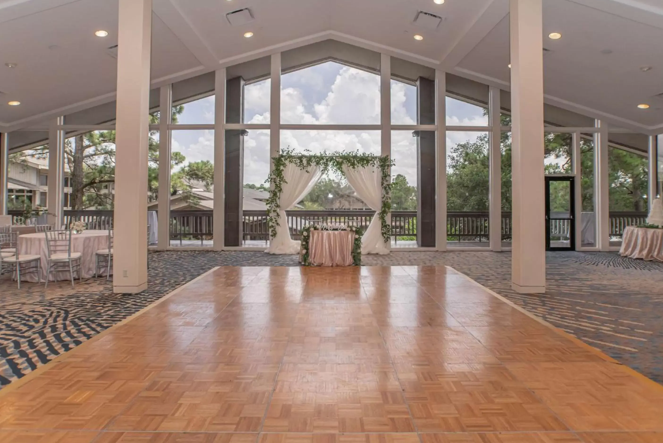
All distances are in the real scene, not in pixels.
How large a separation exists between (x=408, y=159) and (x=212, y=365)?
26.7 feet

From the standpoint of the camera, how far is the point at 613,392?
2.40 metres

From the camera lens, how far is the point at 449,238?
33.1 feet

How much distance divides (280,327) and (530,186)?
354cm

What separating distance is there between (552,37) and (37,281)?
28.7 feet

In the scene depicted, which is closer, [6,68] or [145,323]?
[145,323]

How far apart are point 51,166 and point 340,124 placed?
23.0 ft

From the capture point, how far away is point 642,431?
1.99m

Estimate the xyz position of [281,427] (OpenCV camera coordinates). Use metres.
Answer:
(-0.24, 0.98, 2.01)

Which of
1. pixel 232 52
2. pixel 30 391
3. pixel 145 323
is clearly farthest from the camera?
pixel 232 52

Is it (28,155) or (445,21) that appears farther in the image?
(28,155)

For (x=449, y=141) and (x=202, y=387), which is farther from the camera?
(x=449, y=141)

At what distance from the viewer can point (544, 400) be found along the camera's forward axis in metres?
2.29

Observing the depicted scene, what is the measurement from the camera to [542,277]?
5224 mm

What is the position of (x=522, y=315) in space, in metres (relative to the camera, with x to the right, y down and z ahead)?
(1.87, 0.92, 4.11)

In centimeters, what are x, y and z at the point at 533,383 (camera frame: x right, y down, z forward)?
(120, 97, 251)

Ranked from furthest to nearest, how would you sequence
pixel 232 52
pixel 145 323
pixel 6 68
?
pixel 232 52 → pixel 6 68 → pixel 145 323

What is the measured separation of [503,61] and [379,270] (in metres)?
5.18

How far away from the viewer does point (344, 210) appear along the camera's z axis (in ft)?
32.7

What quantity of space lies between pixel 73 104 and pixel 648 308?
11008 mm

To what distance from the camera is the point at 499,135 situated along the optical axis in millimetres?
10061

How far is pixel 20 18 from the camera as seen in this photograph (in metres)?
5.80

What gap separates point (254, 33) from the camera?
8.68 meters
